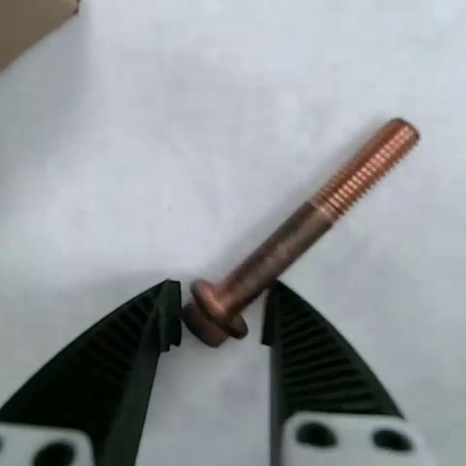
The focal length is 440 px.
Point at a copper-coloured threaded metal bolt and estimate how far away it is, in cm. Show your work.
Location: (299, 228)
Edges: (191, 330), (414, 147)
Span in pixels = sqrt((414 - 191)^2 + (330 - 147)^2) = 288 px
Actual span: about 8.0 cm
Depth = focal length * actual span / span in pixels = 440 * 8.0 / 288 = 12.2 cm
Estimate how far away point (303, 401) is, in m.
0.085
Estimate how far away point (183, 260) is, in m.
0.129
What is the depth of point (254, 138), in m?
0.118
